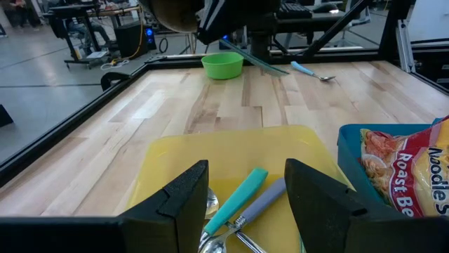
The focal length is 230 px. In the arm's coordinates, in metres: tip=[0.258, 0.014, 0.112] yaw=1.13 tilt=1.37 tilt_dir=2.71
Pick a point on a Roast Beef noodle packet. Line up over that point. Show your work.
Roast Beef noodle packet: pixel (404, 160)
Where the gripper would land: below the image
Offset right in the image ≈ 0.130 m
Offset up in the image ≈ 0.059 m
Image right, in the arm's axes = (cos(yaw), sin(yaw)) = (cos(1.13), sin(1.13)) = (0.427, 0.904)
Image up, in the arm's axes = (-sin(yaw), cos(yaw)) = (-0.904, 0.427)
Move = offset right × image right + offset up × image up = 0.130 × (0.427, 0.904) + 0.059 × (-0.904, 0.427) = (0.002, 0.143) m
New position = tip + move = (0.258, 0.014) + (0.002, 0.143) = (0.260, 0.157) m
Distance to move = √(0.002² + 0.143²) = 0.143 m
Lined up before moving (within 0.02 m)? 0.143 ≥ 0.02, so no
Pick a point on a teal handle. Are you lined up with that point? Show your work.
Teal handle: pixel (248, 187)
Where the gripper would land: below the image
Offset right in the image ≈ 0.006 m
Offset up in the image ≈ 0.100 m
Image right, in the arm's axes = (cos(yaw), sin(yaw)) = (cos(1.13), sin(1.13)) = (0.427, 0.904)
Image up, in the arm's axes = (-sin(yaw), cos(yaw)) = (-0.904, 0.427)
Move = offset right × image right + offset up × image up = 0.006 × (0.427, 0.904) + 0.100 × (-0.904, 0.427) = (-0.088, 0.048) m
New position = tip + move = (0.258, 0.014) + (-0.088, 0.048) = (0.170, 0.062) m
Distance to move = √((-0.088)² + 0.048²) = 0.100 m
Lined up (within 0.02 m)? 0.100 ≥ 0.02, so no
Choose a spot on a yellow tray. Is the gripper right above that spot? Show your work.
Yellow tray: pixel (237, 150)
Where the gripper would land: below the image
Offset right in the image ≈ -0.004 m
Offset up in the image ≈ 0.135 m
Image right, in the arm's axes = (cos(yaw), sin(yaw)) = (cos(1.13), sin(1.13)) = (0.427, 0.904)
Image up, in the arm's axes = (-sin(yaw), cos(yaw)) = (-0.904, 0.427)
Move = offset right × image right + offset up × image up = -0.004 × (0.427, 0.904) + 0.135 × (-0.904, 0.427) = (-0.124, 0.054) m
New position = tip + move = (0.258, 0.014) + (-0.124, 0.054) = (0.134, 0.068) m
Distance to move = √((-0.124)² + 0.054²) = 0.135 m
Lined up (within 0.02 m)? 0.135 ≥ 0.02, so no
